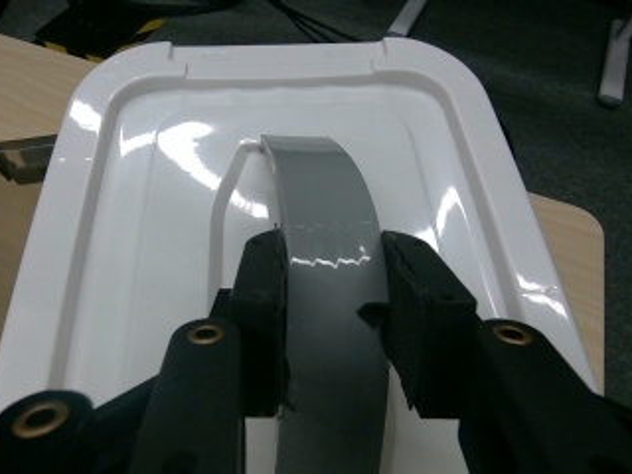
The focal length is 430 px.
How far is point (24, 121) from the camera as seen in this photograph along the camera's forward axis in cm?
42.2

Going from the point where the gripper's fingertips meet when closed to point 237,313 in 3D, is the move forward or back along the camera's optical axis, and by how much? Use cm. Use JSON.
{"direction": "back", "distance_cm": 3.8}

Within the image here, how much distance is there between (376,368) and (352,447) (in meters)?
0.017

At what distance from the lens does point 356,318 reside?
8.9cm

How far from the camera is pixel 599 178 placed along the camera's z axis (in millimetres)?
1283

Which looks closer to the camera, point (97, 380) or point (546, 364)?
point (546, 364)

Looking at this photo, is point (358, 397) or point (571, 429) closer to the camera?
point (571, 429)

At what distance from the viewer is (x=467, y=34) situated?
1642 mm

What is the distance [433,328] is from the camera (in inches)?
2.93

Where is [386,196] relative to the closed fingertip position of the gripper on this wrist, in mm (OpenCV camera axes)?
(24, -22, 57)

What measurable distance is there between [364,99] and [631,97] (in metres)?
1.721

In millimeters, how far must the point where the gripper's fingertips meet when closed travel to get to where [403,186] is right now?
72

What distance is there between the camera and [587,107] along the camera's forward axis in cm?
145.0

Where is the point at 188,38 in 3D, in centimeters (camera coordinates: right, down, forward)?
(-46.6, -72.6, 154.3)

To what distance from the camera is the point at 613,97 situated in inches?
56.20

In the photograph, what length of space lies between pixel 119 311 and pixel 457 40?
176.2 cm

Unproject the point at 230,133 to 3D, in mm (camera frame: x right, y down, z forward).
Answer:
(-36, -43, 177)

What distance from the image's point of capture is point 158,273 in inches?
5.97

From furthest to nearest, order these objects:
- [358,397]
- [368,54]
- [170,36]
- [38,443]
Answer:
[170,36], [368,54], [358,397], [38,443]

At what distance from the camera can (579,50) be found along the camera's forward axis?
5.337 ft

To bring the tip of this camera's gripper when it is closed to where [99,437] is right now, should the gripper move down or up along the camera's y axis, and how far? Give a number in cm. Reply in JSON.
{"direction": "down", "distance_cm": 2.2}

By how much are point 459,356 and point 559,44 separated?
1945mm

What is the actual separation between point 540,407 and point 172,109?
0.174 m

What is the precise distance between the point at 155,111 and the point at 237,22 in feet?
5.381

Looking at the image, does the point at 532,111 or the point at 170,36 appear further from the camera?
the point at 170,36

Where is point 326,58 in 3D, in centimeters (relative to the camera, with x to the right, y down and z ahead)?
(0.5, -8.0, 19.1)

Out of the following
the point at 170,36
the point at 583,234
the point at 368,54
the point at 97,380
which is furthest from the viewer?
the point at 170,36
